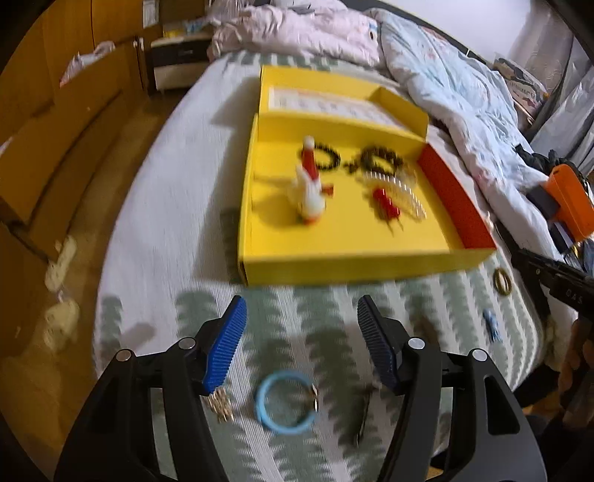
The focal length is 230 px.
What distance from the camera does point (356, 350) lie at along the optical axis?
0.221 meters

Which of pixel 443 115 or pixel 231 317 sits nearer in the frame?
pixel 231 317

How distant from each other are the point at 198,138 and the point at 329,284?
1.040 feet

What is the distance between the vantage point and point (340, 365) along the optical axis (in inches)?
8.31

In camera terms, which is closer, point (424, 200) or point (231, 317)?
point (231, 317)

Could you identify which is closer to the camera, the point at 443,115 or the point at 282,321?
the point at 282,321

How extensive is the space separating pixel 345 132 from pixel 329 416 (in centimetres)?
41.1

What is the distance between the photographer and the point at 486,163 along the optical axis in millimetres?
416

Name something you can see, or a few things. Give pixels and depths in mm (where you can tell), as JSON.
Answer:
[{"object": "thin dark pin", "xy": [364, 415], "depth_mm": 181}, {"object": "yellow box", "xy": [345, 261], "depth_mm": 205}, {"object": "bed", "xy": [156, 208], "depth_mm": 265}, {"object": "light-blue ring bracelet", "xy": [286, 400]}]

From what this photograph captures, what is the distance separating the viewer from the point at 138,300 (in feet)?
0.674

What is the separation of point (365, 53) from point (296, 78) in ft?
1.779

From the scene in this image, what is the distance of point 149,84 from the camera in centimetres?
106.0

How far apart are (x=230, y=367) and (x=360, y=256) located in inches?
6.32

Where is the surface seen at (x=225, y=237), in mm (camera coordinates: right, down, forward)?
(-84, -4, 253)

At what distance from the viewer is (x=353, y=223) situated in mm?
289

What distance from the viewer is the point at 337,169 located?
13.60 inches

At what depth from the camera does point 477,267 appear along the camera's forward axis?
0.290m

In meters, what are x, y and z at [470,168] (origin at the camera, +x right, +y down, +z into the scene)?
(0.437, -0.187, 0.442)
